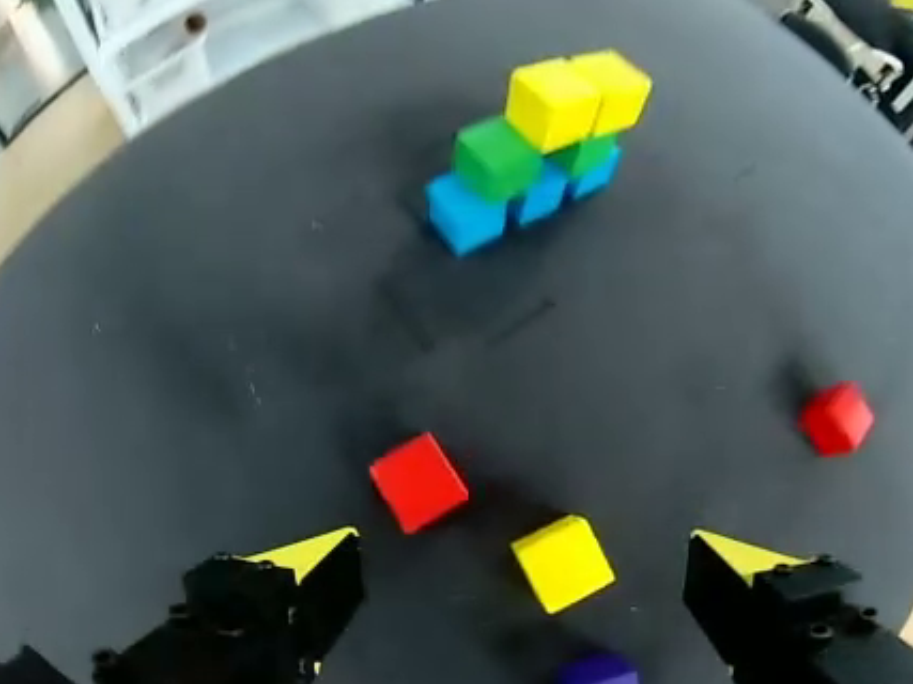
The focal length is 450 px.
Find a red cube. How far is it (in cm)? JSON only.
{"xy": [420, 482], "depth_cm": 16.7}
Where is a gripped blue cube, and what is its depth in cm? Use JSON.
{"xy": [467, 223], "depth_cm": 21.4}
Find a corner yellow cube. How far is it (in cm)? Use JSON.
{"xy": [623, 84], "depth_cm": 17.6}
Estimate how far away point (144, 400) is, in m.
0.183
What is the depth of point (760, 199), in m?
0.285
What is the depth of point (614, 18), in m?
0.357
